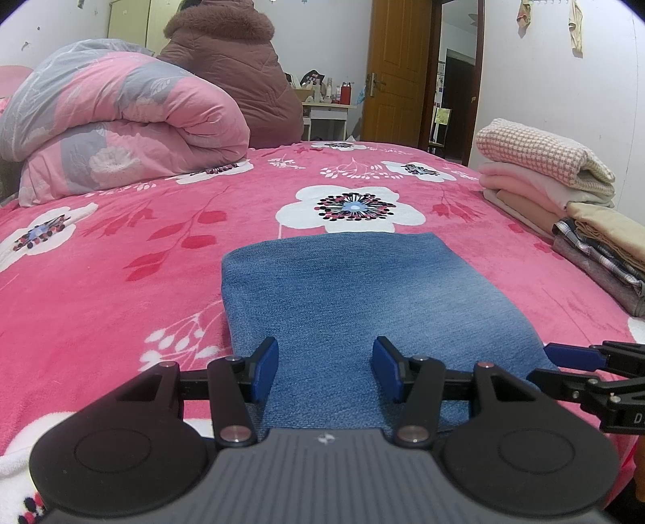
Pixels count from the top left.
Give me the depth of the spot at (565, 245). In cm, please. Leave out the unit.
41.0
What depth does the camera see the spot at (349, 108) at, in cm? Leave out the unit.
201.9
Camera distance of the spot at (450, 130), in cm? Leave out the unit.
281.6
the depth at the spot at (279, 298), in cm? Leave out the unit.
20.2
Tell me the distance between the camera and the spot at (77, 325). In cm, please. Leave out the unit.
20.7
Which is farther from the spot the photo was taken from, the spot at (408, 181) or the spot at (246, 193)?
spot at (408, 181)
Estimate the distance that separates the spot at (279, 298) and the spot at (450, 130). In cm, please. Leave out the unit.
336.9
